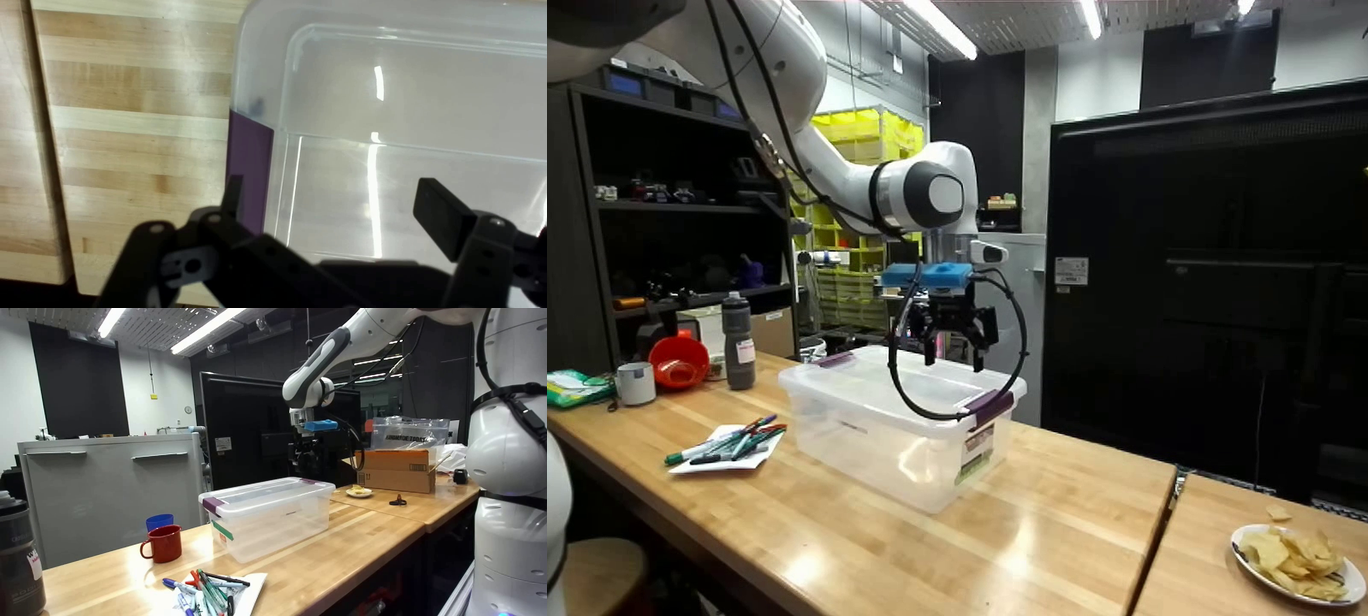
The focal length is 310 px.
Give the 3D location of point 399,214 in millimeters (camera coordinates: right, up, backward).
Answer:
(160, -77, -397)

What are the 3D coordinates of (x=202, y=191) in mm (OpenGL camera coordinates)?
(-92, -49, -405)

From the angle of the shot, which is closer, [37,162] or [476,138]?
[476,138]

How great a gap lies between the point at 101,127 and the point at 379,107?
0.330 metres

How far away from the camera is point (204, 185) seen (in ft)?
1.318

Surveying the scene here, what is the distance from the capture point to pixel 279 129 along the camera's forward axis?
0.673 ft

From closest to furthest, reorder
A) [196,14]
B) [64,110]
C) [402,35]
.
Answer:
[402,35]
[196,14]
[64,110]

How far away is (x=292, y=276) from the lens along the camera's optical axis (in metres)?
0.080

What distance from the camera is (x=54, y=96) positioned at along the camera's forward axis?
0.369 metres

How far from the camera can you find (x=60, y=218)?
0.434 m

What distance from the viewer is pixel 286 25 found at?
18.8cm

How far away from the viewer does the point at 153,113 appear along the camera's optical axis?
1.220 feet

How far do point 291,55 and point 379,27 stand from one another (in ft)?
0.177

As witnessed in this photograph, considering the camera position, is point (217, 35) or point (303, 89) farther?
point (217, 35)

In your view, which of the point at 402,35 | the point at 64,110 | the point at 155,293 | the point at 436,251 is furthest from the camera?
the point at 436,251

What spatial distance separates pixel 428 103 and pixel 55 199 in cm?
46.1

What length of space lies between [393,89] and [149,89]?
276 mm

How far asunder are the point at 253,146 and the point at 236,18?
188mm

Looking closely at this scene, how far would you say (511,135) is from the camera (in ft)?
0.665

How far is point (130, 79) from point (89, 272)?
29.3 cm

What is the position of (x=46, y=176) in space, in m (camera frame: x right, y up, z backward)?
(-0.296, -0.030, -0.408)

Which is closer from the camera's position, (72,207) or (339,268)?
(339,268)

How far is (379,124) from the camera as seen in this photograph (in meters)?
0.204
